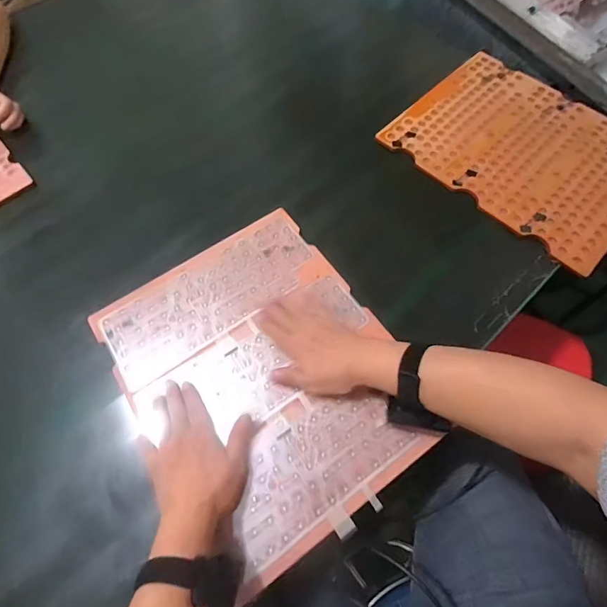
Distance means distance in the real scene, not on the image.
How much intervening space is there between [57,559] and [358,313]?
0.433 metres

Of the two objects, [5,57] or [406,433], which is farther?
[5,57]

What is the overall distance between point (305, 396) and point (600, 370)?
1.140 meters

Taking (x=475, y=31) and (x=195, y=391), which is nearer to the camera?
(x=195, y=391)

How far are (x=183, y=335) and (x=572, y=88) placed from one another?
79.8 cm

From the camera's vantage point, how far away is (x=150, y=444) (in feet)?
1.526

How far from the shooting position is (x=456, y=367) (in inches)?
14.89

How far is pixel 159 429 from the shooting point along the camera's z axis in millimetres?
471

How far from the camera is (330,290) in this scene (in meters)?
0.555

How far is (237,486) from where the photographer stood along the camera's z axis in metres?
0.422

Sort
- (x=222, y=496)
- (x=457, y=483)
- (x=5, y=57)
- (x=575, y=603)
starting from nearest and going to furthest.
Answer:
(x=222, y=496) < (x=575, y=603) < (x=457, y=483) < (x=5, y=57)

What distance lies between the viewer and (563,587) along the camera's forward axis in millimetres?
470

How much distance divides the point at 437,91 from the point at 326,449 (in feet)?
2.076

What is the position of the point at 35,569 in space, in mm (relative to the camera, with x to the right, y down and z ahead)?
(-283, 278, 437)

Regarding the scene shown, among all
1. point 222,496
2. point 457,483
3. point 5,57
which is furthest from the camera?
point 5,57

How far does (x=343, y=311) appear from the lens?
1.780ft

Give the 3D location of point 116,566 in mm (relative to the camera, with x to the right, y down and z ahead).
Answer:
(-193, 270, 428)

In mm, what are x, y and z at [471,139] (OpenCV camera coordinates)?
(278, -273, 657)

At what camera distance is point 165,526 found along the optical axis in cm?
38.8

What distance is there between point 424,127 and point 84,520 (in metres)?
0.729

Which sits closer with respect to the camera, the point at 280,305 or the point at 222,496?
the point at 222,496

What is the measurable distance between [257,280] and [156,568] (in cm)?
33.5

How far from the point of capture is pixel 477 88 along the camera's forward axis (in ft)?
2.312
